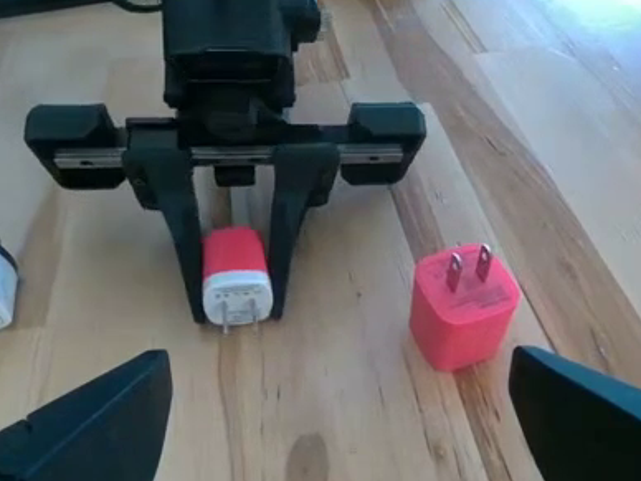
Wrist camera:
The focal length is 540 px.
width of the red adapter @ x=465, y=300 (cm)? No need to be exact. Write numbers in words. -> Five centimetres
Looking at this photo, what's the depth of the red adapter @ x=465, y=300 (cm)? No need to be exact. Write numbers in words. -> Twenty centimetres
